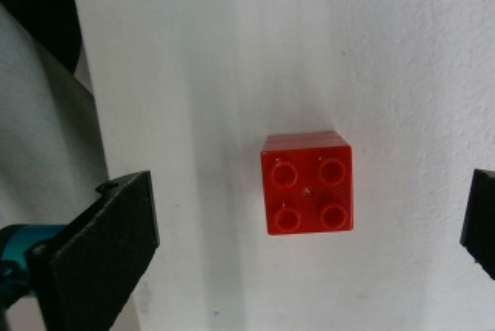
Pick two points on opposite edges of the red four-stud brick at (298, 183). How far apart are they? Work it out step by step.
Physical size ≈ 3.0 cm
Edge pixels: (264, 186), (351, 180)
Size in pixels = √((351 - 264)² + (186 - 180)²) = 87 px
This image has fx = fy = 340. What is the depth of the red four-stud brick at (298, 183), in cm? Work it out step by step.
Depth = focal length × physical size / size in pixels = 340 × 3.0 / 87 = 11.7 cm
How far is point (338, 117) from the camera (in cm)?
15.1
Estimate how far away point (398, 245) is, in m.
0.17
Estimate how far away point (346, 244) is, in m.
0.17
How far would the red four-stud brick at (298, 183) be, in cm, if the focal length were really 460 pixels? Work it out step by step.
Depth = focal length × physical size / size in pixels = 460 × 3.0 / 87 = 15.9 cm
